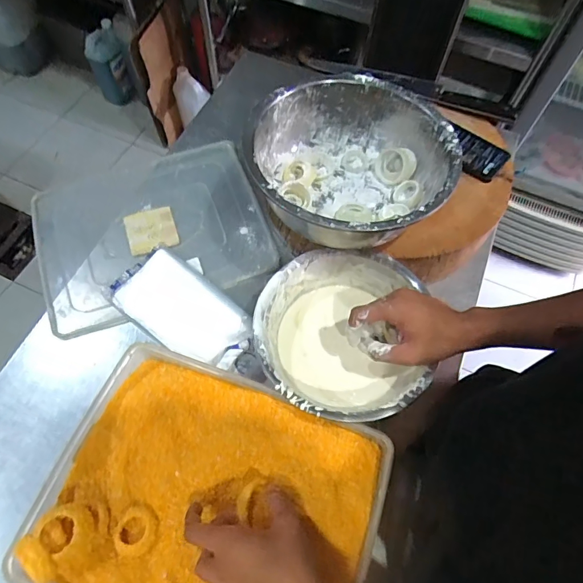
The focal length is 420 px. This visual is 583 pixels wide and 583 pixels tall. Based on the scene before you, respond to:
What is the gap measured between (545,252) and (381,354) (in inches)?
57.88

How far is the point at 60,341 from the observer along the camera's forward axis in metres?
0.604

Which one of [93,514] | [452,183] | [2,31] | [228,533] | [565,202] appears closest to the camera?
[228,533]

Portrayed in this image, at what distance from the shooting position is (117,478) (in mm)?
512

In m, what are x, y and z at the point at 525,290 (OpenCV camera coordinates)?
(0.936, -0.005, 1.680)

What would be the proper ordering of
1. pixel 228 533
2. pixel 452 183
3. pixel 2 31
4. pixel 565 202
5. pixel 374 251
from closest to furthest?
1. pixel 228 533
2. pixel 452 183
3. pixel 374 251
4. pixel 565 202
5. pixel 2 31

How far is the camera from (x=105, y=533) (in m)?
0.475

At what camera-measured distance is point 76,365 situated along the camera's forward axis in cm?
59.5

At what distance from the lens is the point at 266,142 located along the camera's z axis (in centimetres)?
60.4

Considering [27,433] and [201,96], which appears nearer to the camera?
[27,433]

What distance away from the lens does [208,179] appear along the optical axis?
750 millimetres

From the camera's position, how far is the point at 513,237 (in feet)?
5.293

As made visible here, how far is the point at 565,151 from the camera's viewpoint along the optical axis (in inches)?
60.65

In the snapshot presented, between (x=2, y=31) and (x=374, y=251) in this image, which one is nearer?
(x=374, y=251)

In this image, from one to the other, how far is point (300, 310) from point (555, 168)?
54.67 inches

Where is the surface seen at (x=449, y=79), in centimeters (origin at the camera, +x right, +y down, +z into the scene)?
(57.0, -76.5, 151.7)

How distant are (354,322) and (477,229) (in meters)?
0.267

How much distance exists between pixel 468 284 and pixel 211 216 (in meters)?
0.439

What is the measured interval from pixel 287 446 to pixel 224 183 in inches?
18.06

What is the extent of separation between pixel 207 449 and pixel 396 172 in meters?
0.481

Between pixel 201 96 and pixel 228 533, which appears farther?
pixel 201 96

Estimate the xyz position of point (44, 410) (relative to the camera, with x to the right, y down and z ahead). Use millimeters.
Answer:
(-333, 160, 571)

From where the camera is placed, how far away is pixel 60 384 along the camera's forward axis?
584 mm
